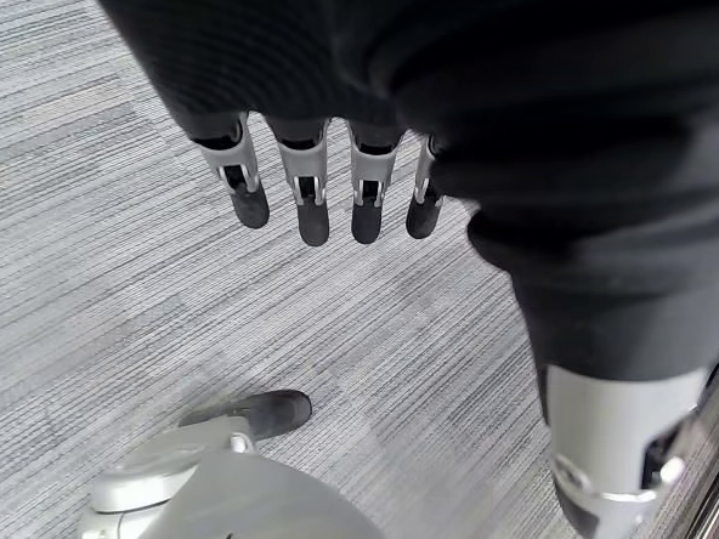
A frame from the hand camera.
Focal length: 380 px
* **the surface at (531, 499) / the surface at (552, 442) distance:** 661 mm.
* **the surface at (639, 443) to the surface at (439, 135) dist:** 67 mm.
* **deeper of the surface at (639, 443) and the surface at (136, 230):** The surface at (136, 230).
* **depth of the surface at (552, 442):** 82 mm.
